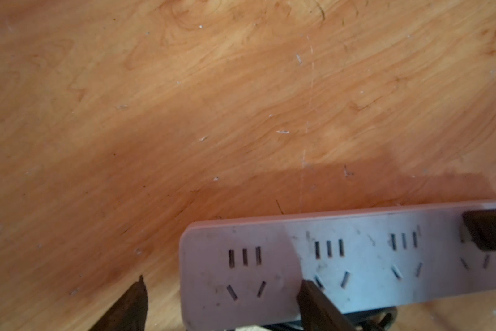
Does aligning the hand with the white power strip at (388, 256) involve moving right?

yes

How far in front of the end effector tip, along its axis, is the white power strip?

roughly 0.01 m

